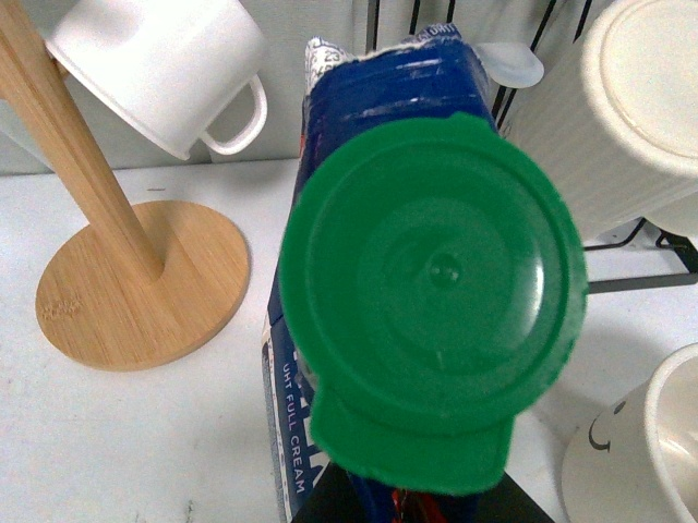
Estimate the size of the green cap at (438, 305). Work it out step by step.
Actual size ≈ 4.7 cm
Edge pixels: (397, 122), (481, 490)
Apparent size = √((481 - 397)² + (490 - 122)²) = 377 px
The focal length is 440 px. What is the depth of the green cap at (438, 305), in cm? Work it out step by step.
Depth = focal length · actual size / apparent size = 440 · 4.7 / 377 = 5.5 cm
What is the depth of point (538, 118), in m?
0.185
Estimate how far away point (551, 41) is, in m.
0.257
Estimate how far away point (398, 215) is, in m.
0.056
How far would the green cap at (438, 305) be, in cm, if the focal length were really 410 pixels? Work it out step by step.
Depth = focal length · actual size / apparent size = 410 · 4.7 / 377 = 5.1 cm
